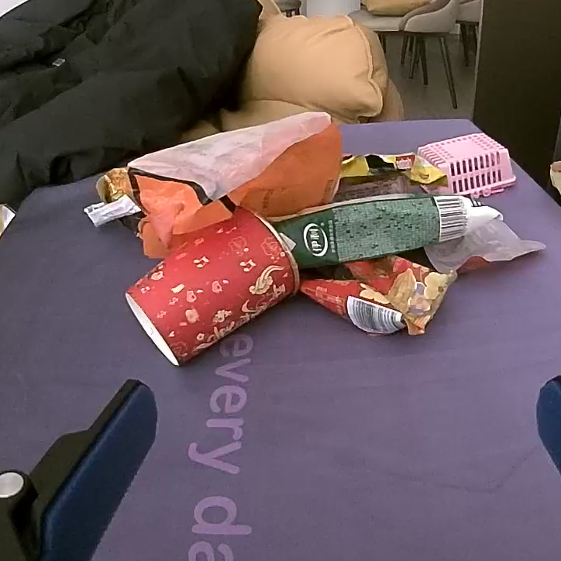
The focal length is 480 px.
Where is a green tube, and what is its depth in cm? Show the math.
Location: (378, 231)
Edges: (367, 197), (377, 258)
Size in the image = √((377 − 367)² + (258 − 197)²) = 62 px
Actual size ≈ 3.8 cm
Depth = focal length × actual size / size in the image = 480 × 3.8 / 62 = 29.4 cm
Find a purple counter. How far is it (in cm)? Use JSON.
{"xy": [425, 536], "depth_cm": 17.2}
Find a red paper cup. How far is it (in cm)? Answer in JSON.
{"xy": [216, 287], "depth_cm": 24.4}
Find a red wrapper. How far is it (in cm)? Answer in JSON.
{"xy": [394, 296], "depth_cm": 27.6}
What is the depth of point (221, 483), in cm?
19.7
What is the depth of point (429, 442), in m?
0.212
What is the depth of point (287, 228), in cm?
26.9
